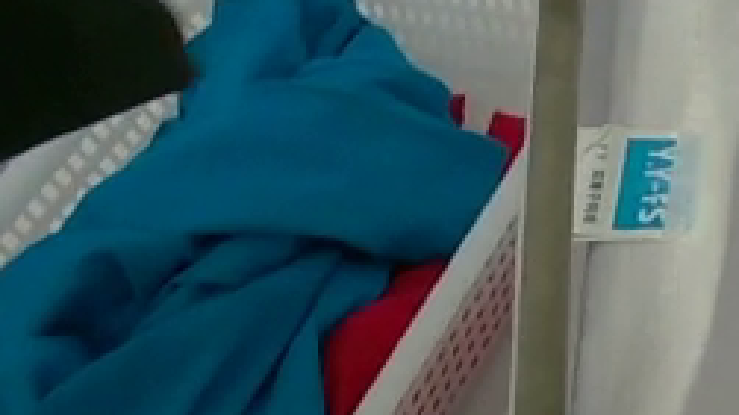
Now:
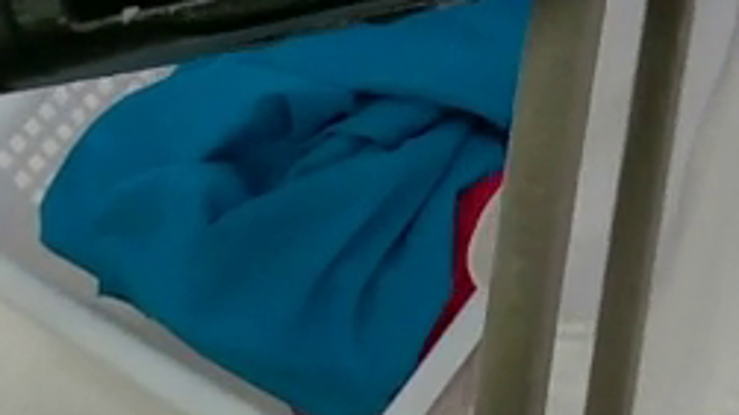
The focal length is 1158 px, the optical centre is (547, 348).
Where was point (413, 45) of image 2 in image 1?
[256, 179]
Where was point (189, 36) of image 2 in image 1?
moved
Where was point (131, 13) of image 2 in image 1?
moved
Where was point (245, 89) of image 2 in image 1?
[72, 252]
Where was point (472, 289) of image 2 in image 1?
out of view
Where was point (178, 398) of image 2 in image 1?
out of view
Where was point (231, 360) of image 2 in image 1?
out of view
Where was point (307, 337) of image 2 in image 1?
out of view
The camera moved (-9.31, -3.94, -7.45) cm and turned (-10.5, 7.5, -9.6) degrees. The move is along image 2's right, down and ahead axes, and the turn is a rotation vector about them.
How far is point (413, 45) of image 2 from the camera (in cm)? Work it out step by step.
Match in image 1: (256, 179)
Lens distortion: small
Corrected for the turn = (256, 179) rotated by (10.5, -7.5, 9.6) degrees = (124, -123)
Disparity in x = 124 - 413 = -289 px
Pixels from centre = 124 - 547 = -423 px
Depth = (focal length * move right - pixels from centre * move ahead) / disparity = (1158 * (-9.31) - (-423) * (-7.45)) / (-289) = (-10780.98 - 3151.35) / (-289) = -13932.33 / (-289) = 48.2 cm
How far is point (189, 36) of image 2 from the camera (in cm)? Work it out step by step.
Match in image 1: it moved, so can't triangulate
Depth by eye: about 10.1 cm
